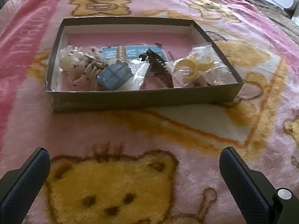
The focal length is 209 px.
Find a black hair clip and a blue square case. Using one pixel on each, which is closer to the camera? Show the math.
Black hair clip: at (159, 67), depth ≈ 33.6 cm
Blue square case: at (115, 77), depth ≈ 28.6 cm
Comparison: 28.6 < 33.6
Answer: blue square case
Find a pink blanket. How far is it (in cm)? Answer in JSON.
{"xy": [120, 202], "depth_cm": 19.5}
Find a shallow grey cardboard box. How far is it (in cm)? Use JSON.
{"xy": [143, 100], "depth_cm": 28.4}
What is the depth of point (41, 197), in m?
0.19
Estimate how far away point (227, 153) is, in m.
0.10
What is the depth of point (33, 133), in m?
0.24
